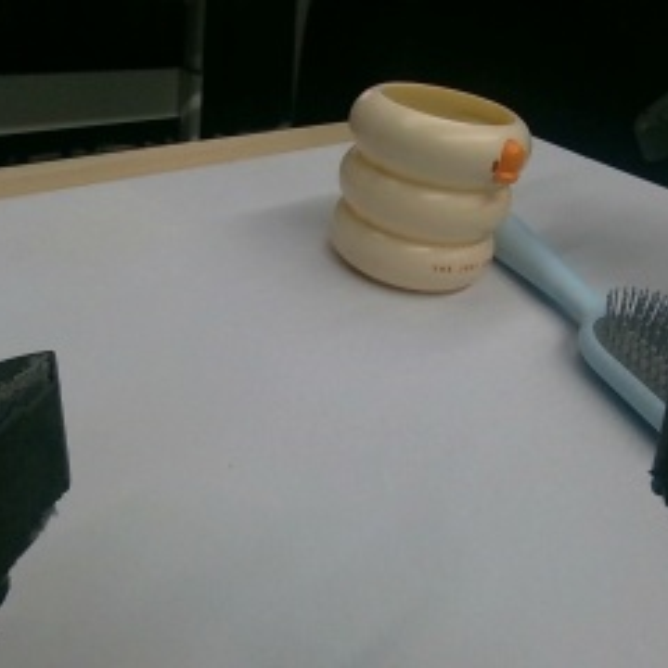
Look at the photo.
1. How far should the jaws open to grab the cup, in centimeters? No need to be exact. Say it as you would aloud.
nine centimetres
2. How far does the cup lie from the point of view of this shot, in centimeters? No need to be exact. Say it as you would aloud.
thirty-two centimetres
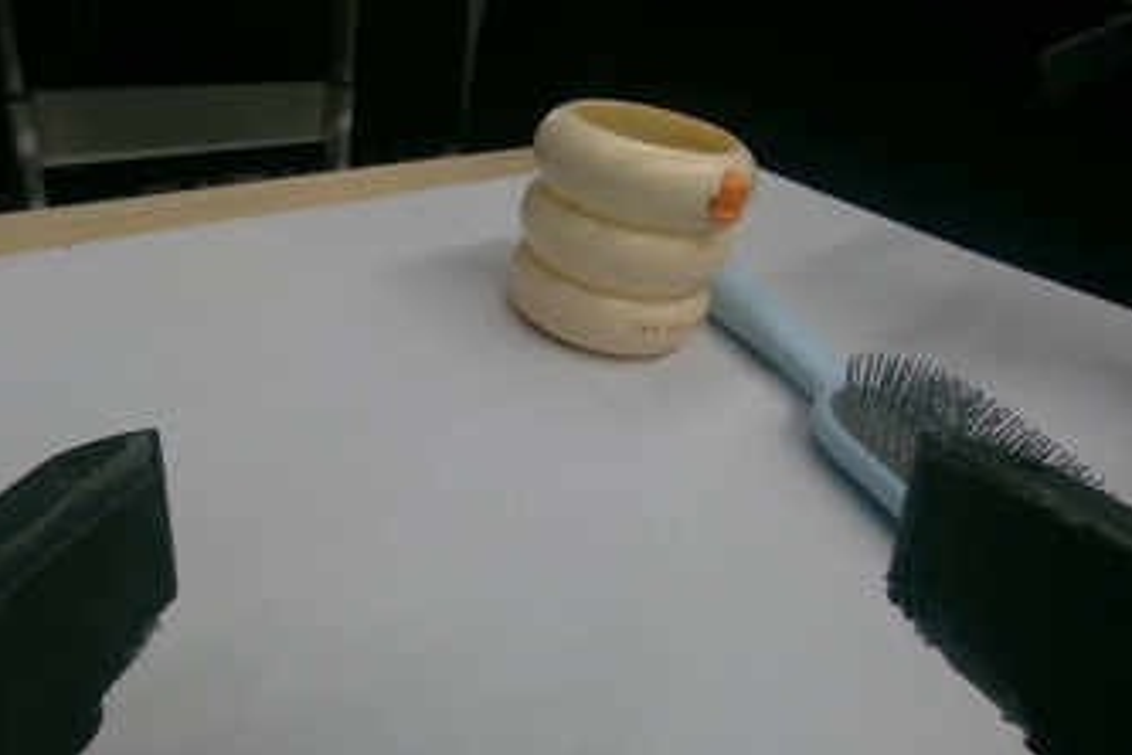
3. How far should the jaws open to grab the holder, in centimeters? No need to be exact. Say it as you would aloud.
ten centimetres
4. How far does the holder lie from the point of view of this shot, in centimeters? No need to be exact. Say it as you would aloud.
thirty-two centimetres
